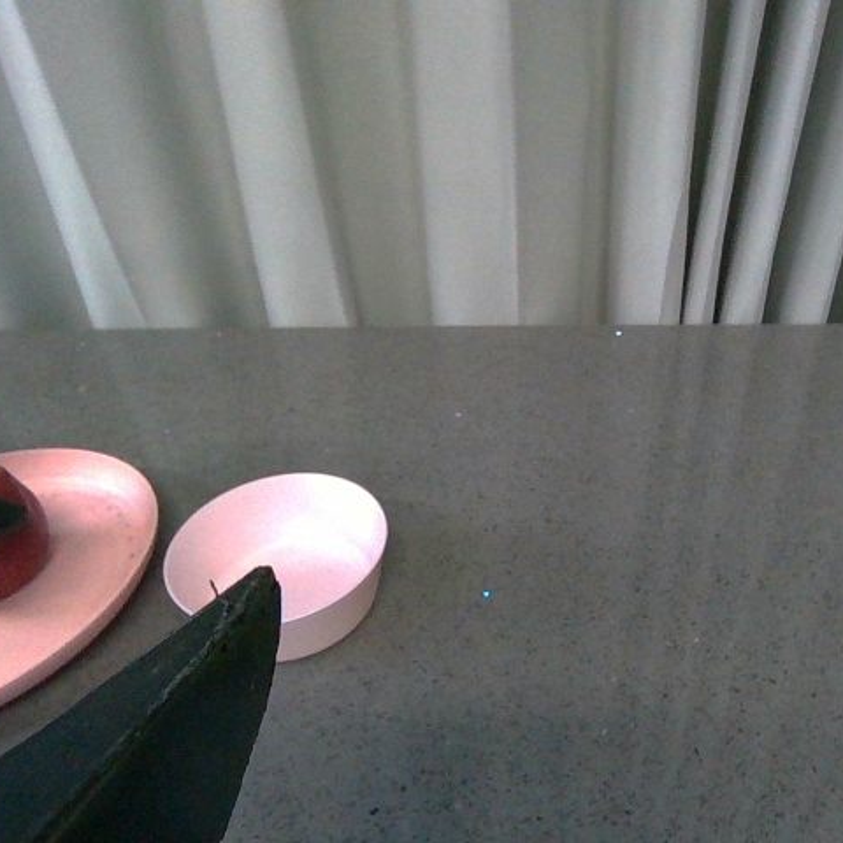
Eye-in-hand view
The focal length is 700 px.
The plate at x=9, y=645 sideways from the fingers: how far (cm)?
left 28.5

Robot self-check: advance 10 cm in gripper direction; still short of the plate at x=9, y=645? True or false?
true

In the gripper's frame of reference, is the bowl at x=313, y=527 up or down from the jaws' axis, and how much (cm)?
down 21.0

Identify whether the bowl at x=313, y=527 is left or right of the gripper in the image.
left

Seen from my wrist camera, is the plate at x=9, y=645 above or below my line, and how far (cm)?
down 22.4

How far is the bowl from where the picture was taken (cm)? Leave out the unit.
44.9

